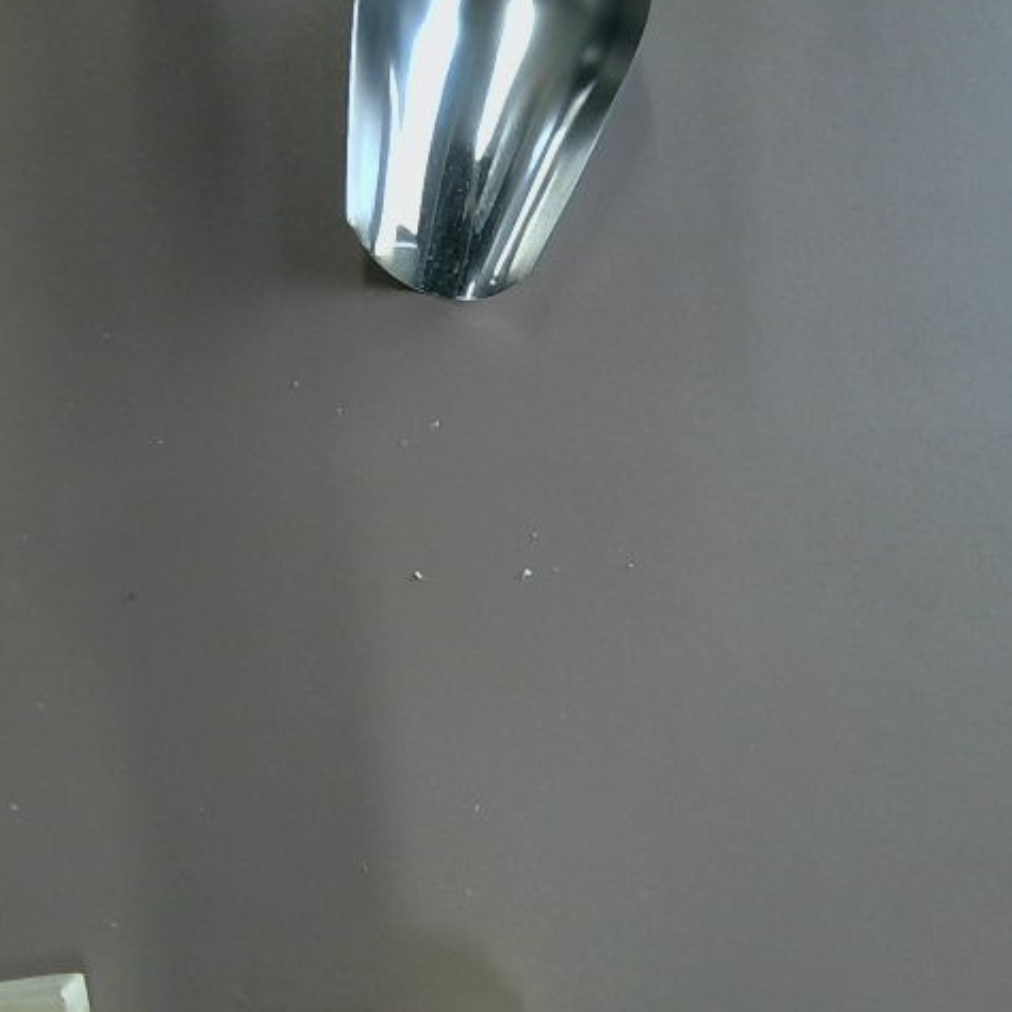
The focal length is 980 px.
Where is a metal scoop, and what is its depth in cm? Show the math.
Location: (480, 128)
Edge pixels: (346, 145), (595, 145)
Apparent size = 595 - 346 = 249 px
Real size: about 8.4 cm
Depth = focal length * real size / apparent size = 980 * 8.4 / 249 = 33.1 cm
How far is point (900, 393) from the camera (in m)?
0.356
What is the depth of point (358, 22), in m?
0.326
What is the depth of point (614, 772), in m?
0.358
